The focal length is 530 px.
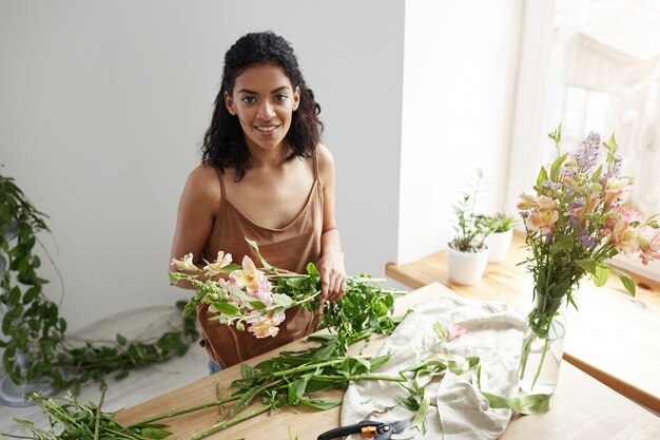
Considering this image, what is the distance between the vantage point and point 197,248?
1.03 meters

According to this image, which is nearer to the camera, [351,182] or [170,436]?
[170,436]

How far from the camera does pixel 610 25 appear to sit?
4.66ft

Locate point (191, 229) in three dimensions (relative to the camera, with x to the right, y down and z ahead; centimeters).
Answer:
(-26, 2, 100)

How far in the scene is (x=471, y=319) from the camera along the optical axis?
1030mm

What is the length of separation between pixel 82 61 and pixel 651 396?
183cm

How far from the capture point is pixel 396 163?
1.50m

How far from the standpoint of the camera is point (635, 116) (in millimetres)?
1436

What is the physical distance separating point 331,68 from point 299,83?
26.4 inches

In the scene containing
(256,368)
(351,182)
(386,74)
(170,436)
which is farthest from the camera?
(351,182)

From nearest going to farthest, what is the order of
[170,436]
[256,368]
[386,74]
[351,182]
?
[170,436] < [256,368] < [386,74] < [351,182]

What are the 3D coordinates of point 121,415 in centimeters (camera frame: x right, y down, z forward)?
(-33, 31, 84)

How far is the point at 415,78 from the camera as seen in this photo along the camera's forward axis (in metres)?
1.42

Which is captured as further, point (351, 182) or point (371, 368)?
point (351, 182)

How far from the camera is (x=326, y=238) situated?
117 cm

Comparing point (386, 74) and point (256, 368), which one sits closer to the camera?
point (256, 368)

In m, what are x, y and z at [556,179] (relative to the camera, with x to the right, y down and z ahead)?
(0.33, -0.06, 0.77)

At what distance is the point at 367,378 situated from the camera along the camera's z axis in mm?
892

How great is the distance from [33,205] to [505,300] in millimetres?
1575

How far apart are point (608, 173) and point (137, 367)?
6.09 ft

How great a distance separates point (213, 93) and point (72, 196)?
63 cm

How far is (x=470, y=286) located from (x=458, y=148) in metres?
0.42

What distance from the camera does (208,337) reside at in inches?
42.8
